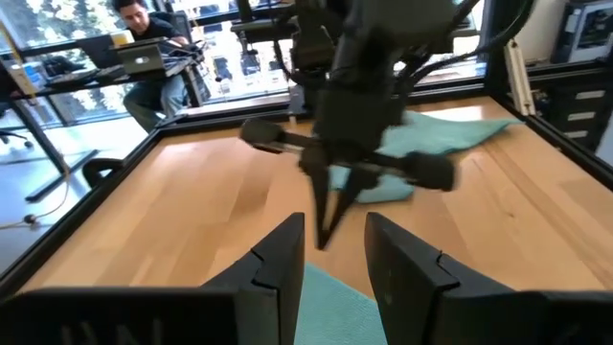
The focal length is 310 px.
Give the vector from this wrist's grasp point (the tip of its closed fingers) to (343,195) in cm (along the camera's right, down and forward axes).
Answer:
(2.0, -0.1, 16.6)

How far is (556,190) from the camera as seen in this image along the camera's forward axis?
377 millimetres

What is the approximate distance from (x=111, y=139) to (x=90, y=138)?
299 mm

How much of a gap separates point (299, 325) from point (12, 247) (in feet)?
7.725

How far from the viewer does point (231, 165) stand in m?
0.552

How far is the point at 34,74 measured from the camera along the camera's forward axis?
6.120ft

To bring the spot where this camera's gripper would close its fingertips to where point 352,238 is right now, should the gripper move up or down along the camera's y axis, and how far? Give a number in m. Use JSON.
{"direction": "down", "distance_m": 0.054}

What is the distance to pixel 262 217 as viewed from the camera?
16.53 inches

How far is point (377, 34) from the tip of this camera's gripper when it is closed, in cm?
16.0

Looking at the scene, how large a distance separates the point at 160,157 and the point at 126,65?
1.528 m

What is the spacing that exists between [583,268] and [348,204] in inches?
8.99

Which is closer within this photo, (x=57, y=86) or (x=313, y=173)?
(x=313, y=173)

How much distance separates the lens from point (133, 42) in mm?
1763

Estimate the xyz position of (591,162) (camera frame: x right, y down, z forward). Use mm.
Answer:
(374, -18, 407)

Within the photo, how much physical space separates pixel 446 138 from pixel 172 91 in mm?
2088

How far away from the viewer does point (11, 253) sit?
178.2cm

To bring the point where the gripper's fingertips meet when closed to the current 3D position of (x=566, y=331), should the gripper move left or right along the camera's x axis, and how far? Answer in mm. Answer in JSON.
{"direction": "right", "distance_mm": 20}

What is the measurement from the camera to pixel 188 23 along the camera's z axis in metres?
2.608

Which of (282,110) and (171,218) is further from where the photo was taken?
(282,110)

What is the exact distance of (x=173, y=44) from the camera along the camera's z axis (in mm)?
1902

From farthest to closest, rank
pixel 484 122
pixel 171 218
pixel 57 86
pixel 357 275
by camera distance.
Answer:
1. pixel 57 86
2. pixel 484 122
3. pixel 171 218
4. pixel 357 275

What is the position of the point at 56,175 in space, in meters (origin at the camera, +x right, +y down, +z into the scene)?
(-2.090, 0.000, 2.541)

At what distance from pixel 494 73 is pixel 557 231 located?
401mm

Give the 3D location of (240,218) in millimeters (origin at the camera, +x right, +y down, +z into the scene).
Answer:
(-94, 58, 425)

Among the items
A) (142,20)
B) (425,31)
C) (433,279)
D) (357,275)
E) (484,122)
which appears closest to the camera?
(433,279)

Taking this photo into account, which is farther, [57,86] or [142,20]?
[142,20]

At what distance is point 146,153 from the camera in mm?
639
